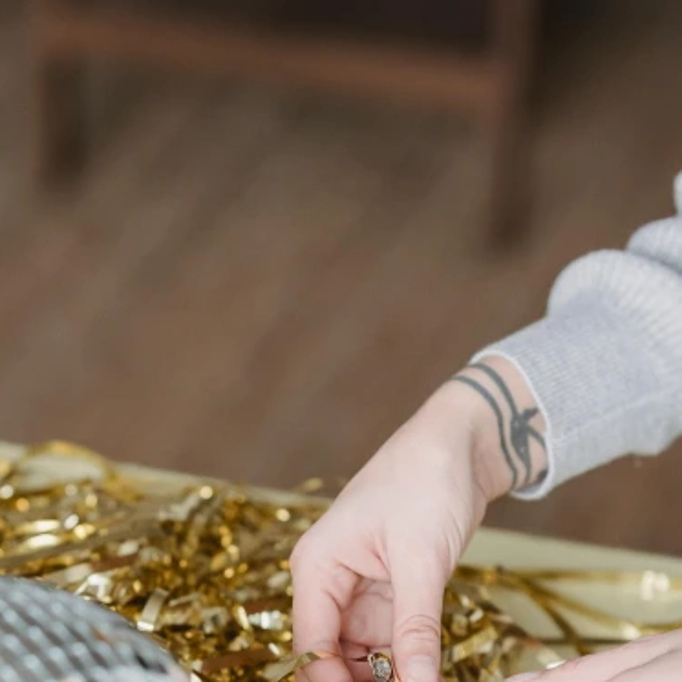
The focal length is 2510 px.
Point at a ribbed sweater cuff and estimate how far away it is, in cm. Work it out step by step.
Pixel: (589, 390)
Edges: (551, 315), (622, 454)
Size in the image = √((622 - 551)² + (454 - 315)²) = 156 px
Physical size ≈ 7.0 cm
Depth = focal length × physical size / size in the image = 2510 × 7.0 / 156 = 112.6 cm
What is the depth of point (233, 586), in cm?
114.0
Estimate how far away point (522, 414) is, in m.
1.11
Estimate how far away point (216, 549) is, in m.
1.17
